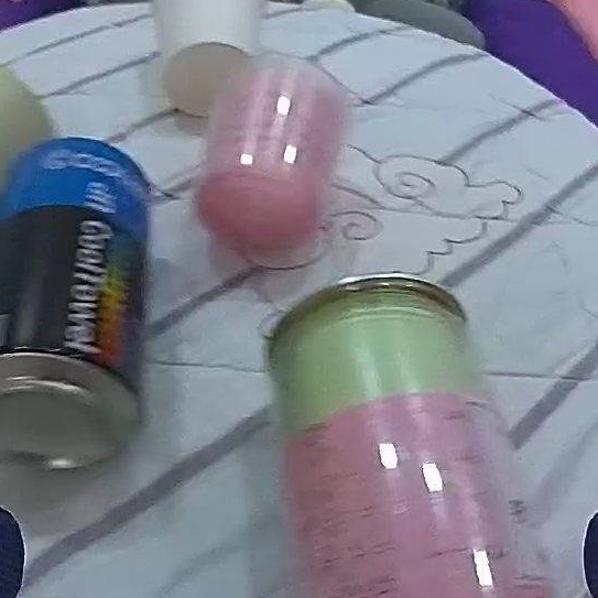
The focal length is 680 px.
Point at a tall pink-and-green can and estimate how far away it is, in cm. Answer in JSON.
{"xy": [412, 534], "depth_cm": 14.5}
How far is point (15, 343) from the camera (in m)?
0.18
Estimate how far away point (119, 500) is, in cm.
21.3
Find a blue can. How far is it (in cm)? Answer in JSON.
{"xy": [60, 305], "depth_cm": 19.3}
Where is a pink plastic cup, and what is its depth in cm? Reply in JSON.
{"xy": [269, 155], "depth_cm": 26.2}
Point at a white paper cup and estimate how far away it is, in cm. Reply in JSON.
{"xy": [203, 28], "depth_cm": 33.5}
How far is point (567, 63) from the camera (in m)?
0.76
